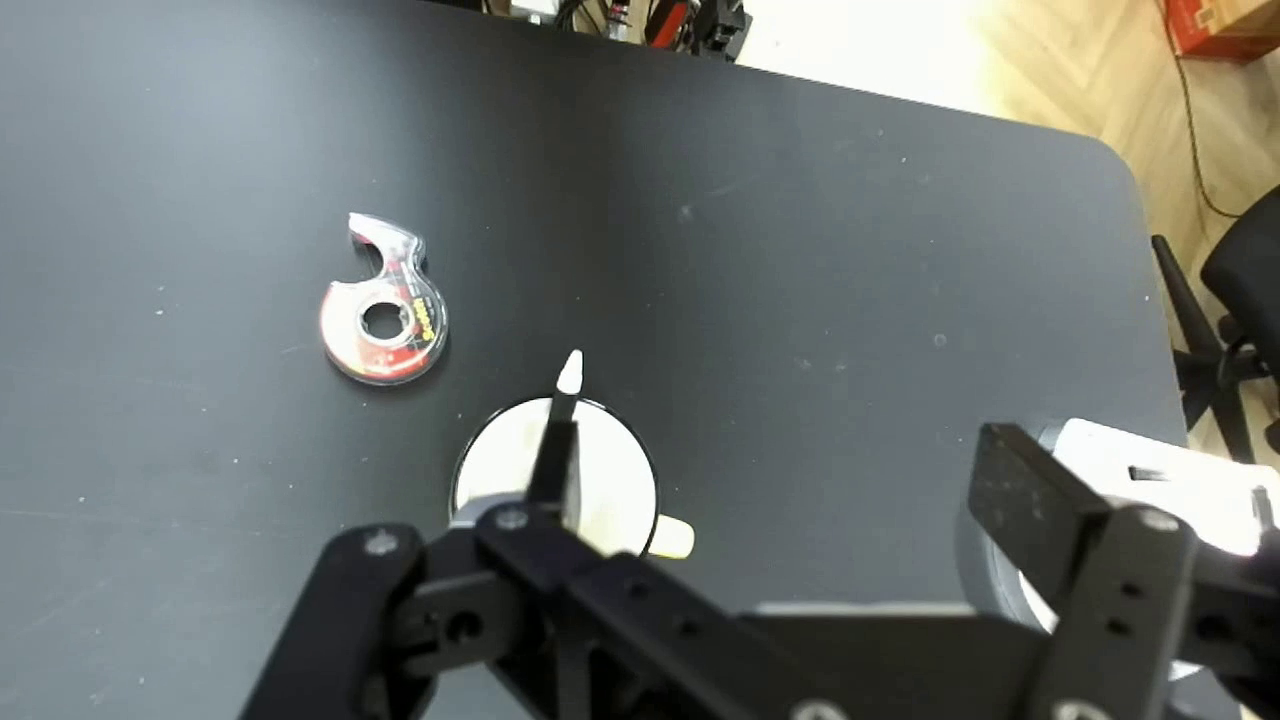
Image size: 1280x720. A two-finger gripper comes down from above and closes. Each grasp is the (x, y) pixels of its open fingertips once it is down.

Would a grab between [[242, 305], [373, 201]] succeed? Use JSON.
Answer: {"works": false, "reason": "slips"}

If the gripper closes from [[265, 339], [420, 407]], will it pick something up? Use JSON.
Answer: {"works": false, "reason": "slips"}

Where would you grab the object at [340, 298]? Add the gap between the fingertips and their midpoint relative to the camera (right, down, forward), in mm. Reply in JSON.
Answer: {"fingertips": [[311, 288], [467, 328]], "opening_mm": 84, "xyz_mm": [-140, -30, 406]}

